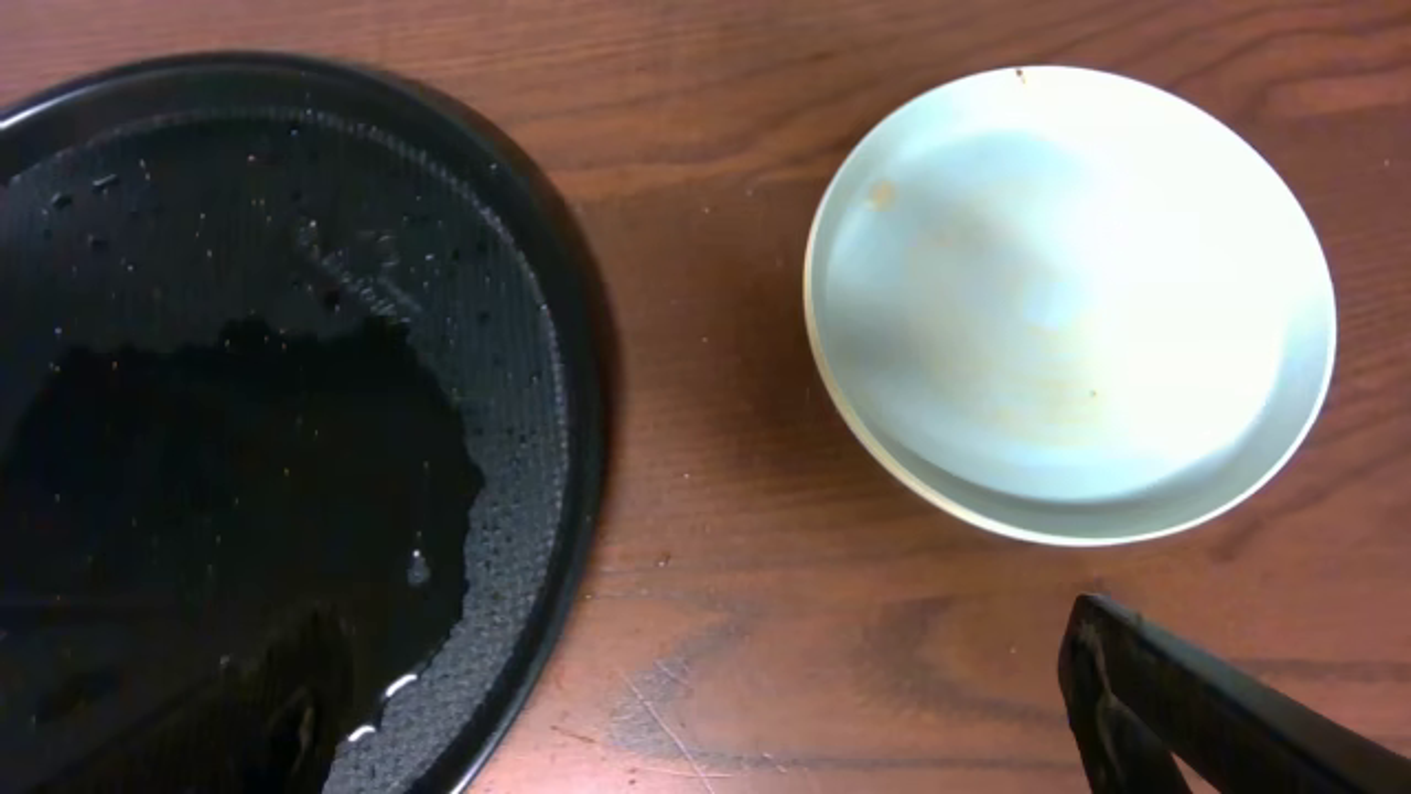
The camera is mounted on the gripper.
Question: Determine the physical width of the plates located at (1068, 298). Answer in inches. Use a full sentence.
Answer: The width across the plates located at (1068, 298) works out to 7.5 in.

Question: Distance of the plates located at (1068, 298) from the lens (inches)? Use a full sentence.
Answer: From the lens, the plates located at (1068, 298) is about 11.3 in away.

